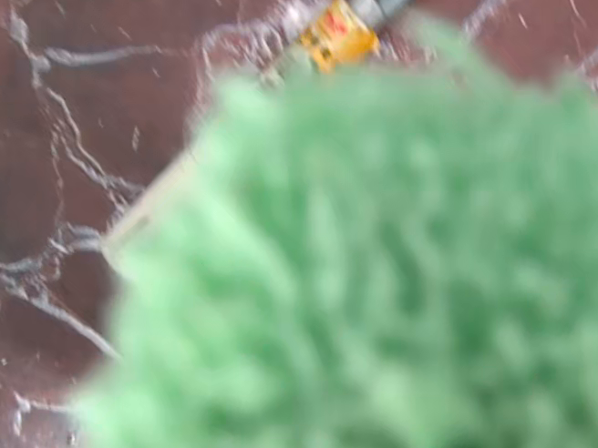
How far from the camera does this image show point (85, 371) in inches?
11.40

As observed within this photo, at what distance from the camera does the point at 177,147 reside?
0.277 meters

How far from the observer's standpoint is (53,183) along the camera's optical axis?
292mm

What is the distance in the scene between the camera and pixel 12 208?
29.7 cm

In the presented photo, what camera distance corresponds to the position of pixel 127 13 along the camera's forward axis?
28.2cm

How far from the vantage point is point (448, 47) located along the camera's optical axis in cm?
24.4

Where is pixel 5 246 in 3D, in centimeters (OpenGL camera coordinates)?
(-11.7, -1.1, -29.8)

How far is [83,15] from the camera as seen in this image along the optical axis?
28.8cm

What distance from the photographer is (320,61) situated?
9.42 inches

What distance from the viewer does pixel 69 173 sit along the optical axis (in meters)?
0.290
